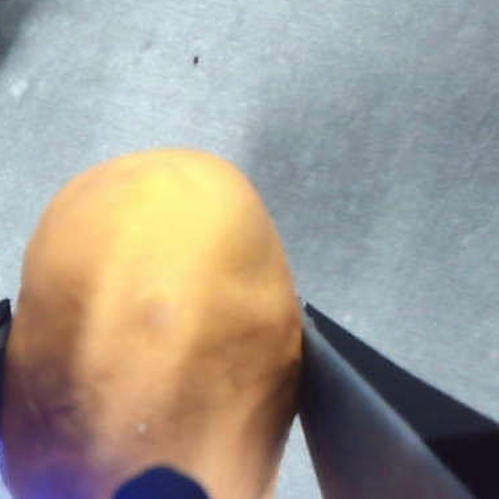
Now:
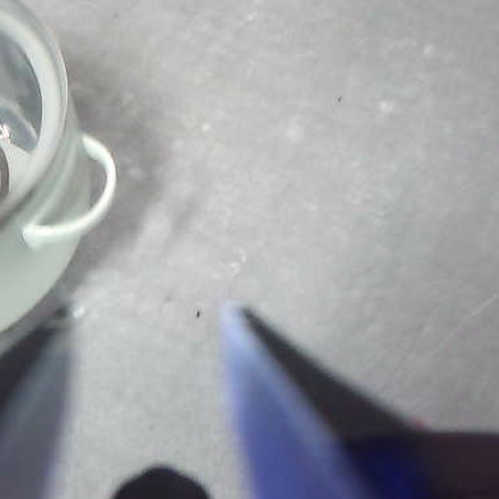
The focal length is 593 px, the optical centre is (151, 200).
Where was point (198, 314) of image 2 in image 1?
[196, 60]
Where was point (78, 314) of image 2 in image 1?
[19, 90]
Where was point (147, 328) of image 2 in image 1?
[122, 93]
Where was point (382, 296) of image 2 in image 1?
out of view
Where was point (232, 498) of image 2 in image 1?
hidden
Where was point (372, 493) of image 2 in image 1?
on the gripper
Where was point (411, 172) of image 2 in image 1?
out of view
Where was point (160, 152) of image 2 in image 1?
out of view
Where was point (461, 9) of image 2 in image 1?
out of view
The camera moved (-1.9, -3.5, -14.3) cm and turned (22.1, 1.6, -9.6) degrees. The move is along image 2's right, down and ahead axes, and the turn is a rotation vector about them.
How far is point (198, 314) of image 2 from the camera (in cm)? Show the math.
In image 1: (196, 60)
Lens distortion: small
With the camera's turn undone = (196, 60) rotated by (-22.1, -1.6, 9.6) degrees = (182, 299)
Parallax in x = 182 - 198 = -16 px
Pixels from centre = 182 - 151 = 31 px
Depth = (focal length * move right - pixels from centre * move ahead) / parallax = (593 * (-1.9) - 31 * (-14.3)) / (-16) = (-1126.7 - (-443.3)) / (-16) = -683.4 / (-16) = 42.7 cm
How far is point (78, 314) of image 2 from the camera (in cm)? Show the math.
In image 1: (19, 90)
Lens distortion: small
With the camera's turn undone = (19, 90) rotated by (-22.1, -1.6, 9.6) degrees = (3, 298)
Parallax in x = 3 - 78 = -75 px
Pixels from centre = 3 - 151 = -148 px
Depth = (focal length * move right - pixels from centre * move ahead) / parallax = (593 * (-1.9) - (-148) * (-14.3)) / (-75) = (-1126.7 - 2116.4) / (-75) = -3243.1 / (-75) = 43.2 cm
